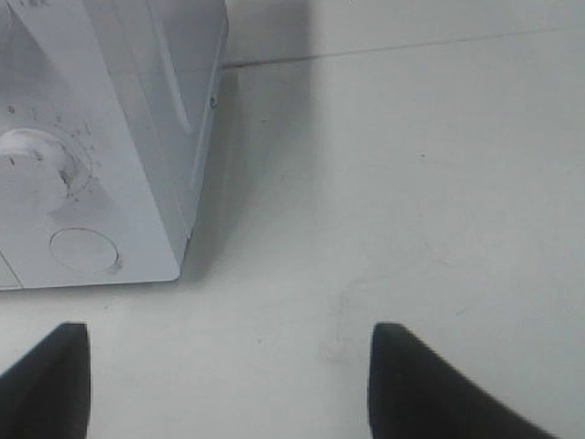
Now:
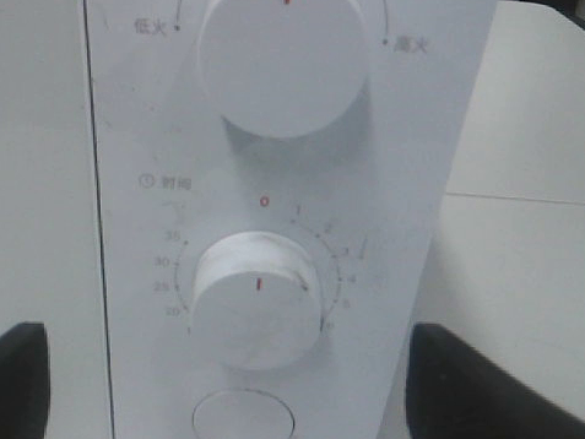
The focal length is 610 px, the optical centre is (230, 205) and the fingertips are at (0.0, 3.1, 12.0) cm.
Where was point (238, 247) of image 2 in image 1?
[4, 140]
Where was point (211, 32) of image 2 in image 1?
out of view
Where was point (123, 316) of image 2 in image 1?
out of view
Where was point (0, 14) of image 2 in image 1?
out of view
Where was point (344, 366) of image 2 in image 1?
[120, 203]
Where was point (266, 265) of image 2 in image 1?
[13, 149]
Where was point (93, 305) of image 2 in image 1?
out of view
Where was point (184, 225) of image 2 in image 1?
out of view
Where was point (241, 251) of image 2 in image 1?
[3, 143]
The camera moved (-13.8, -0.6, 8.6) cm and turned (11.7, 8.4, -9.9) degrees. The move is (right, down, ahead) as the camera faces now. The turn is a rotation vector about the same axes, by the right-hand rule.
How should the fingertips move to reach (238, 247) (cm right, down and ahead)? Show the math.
Same point in image 1: (4, 140)
Lens distortion: small
Corrected for the turn = (4, 140) rotated by (-11.7, -8.4, 9.9) degrees = (-97, 216)
Disparity in x = -97 - 238 = -335 px
Pixels from centre = -97 - 230 = -327 px
Depth = (focal length · move right - pixels from centre · move ahead) / disparity = (610 · (-13.8) - (-327) · 8.6) / (-335) = (-8418 - (-2812.2)) / (-335) = -5605.8 / (-335) = 16.7 cm
Right of the camera = (x - centre x) · depth / focal length = (238 - 230) · 16.7 / 610 = 0.2 cm
Down from the camera = (y - centre y) · depth / focal length = (247 - 205) · 16.7 / 610 = 1.1 cm
Offset = (right, down, depth) - fingertips = (0.2, 1.1, 16.7) - (0.0, 3.1, 12.0) = (0.2, -2.0, 4.7) cm
If I closed now, would that point be between the fingertips? no
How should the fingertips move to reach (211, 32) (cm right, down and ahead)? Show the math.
Same point in image 1: out of view, so can't triangulate
Depth by eye ≈ 12.9 cm
Right of the camera = (x - centre x) · depth / focal length = (211 - 230) · 12.9 / 610 = -0.4 cm
Down from the camera = (y - centre y) · depth / focal length = (32 - 205) · 12.9 / 610 = -3.7 cm
Offset = (right, down, depth) - fingertips = (-0.4, -3.7, 12.9) - (0.0, 3.1, 12.0) = (-0.4, -6.8, 0.9) cm
If I closed now, would that point be between the fingertips? no
